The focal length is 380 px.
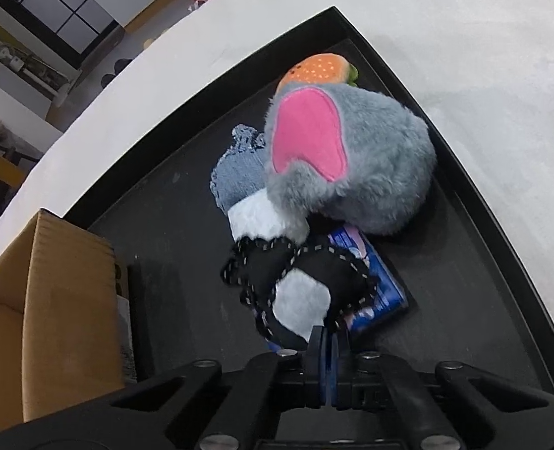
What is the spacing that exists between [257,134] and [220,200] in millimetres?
52

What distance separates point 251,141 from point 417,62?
0.434 ft

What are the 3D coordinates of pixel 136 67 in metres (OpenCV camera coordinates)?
(-0.245, -0.267, 0.570)

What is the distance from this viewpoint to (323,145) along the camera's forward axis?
15.4 centimetres

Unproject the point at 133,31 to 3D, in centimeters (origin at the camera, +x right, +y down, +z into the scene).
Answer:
(-108.2, -140.2, 234.1)

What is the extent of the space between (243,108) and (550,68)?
240 mm

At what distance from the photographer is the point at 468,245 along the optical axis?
17.1 cm

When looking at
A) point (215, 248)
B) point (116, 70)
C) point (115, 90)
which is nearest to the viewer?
point (215, 248)

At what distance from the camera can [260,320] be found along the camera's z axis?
0.582 ft

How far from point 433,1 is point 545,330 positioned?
27.7 centimetres

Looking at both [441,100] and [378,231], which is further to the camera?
[441,100]

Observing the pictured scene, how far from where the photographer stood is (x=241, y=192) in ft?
0.81

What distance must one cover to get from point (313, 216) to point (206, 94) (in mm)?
163

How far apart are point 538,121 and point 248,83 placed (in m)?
0.23

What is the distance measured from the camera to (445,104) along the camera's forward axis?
0.696 ft

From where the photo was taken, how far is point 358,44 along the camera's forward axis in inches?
10.04

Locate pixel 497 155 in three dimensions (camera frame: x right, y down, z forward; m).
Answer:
(0.119, -0.041, 0.179)

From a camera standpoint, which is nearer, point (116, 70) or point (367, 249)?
point (367, 249)

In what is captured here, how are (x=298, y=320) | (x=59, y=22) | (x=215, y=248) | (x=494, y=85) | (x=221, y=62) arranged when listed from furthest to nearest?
(x=59, y=22), (x=221, y=62), (x=215, y=248), (x=494, y=85), (x=298, y=320)

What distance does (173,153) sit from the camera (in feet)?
1.12

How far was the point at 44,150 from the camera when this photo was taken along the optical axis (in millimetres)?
1626

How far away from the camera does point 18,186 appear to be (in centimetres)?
113.2

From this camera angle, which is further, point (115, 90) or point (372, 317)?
point (115, 90)
